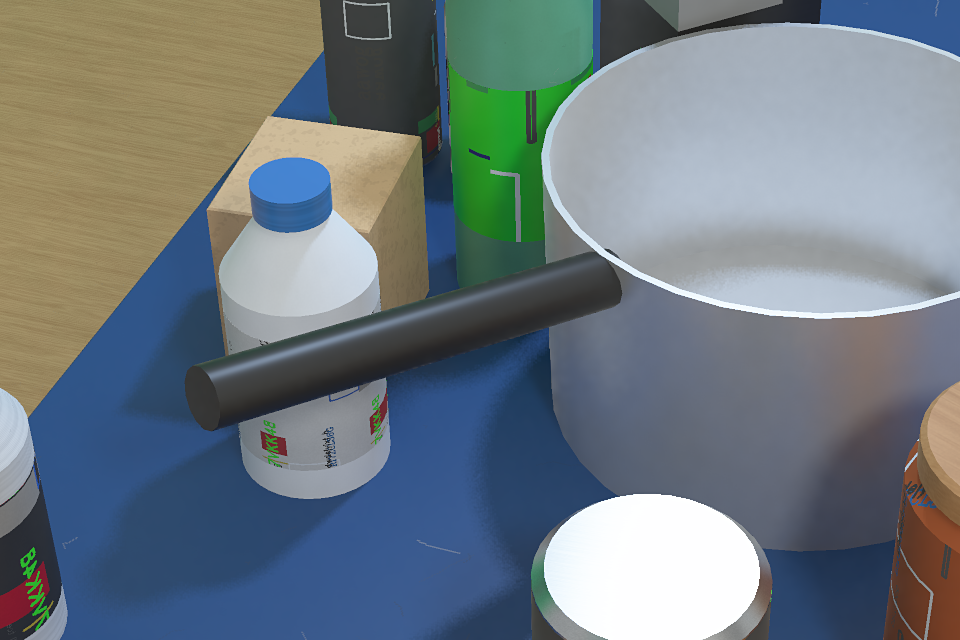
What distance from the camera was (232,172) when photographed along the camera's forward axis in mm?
884

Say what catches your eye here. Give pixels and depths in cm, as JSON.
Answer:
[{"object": "pot", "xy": [728, 215], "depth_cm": 95.5}]

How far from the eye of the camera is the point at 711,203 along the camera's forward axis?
94.9cm

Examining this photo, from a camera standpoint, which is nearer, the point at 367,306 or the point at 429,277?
the point at 367,306

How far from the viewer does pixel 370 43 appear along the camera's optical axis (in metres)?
0.973

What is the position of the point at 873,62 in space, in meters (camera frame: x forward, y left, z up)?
(0.900, -0.164, 0.107)

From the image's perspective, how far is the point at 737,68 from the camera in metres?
0.910

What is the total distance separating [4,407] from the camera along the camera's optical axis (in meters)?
0.740

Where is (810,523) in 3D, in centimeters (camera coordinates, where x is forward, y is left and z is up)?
(81.0, -12.4, -7.6)

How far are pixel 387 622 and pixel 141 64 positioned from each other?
1739 mm

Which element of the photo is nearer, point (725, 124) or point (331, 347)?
point (331, 347)

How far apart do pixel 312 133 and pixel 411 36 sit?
0.313 feet

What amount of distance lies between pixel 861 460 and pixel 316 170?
0.745 ft

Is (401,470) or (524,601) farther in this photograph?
(401,470)

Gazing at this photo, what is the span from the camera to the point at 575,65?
870 mm

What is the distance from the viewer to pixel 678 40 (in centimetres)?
89.3

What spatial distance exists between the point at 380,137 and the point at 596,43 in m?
0.245

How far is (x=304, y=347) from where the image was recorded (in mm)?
703
